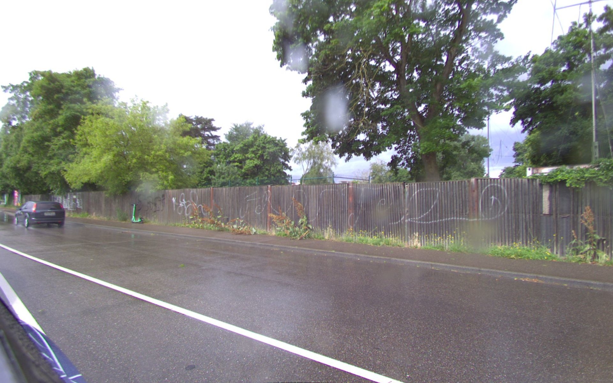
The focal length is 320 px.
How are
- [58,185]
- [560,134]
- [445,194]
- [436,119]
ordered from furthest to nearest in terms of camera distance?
1. [58,185]
2. [560,134]
3. [436,119]
4. [445,194]

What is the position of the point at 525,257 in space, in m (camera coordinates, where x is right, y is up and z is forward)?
(5.61, -1.63, 8.01)

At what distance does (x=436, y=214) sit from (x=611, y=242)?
12.8 feet

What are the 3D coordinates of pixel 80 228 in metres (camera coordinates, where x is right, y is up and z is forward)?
(-12.02, -2.02, 17.29)

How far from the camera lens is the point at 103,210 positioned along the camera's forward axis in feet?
79.5

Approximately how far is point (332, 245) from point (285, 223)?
2870 millimetres

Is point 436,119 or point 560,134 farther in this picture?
point 560,134

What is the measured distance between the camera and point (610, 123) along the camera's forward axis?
1966 cm

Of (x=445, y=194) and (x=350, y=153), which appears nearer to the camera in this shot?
(x=445, y=194)

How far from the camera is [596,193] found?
759 centimetres

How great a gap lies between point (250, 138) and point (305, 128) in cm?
5500

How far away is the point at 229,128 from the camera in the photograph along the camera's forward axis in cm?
7544

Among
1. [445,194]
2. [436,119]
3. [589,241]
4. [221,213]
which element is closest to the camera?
[589,241]

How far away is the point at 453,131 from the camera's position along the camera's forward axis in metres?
15.9

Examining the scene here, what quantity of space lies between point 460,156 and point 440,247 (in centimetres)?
1384

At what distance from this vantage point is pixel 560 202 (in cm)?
794

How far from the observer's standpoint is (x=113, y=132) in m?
19.6

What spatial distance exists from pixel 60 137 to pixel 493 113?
31.6 metres

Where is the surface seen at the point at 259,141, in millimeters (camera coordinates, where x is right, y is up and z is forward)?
(-9396, 10553, 71425)

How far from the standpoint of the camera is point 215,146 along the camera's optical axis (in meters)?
77.4

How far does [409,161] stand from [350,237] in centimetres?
1213

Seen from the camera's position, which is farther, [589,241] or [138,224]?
[138,224]

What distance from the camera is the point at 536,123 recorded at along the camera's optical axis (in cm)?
2348
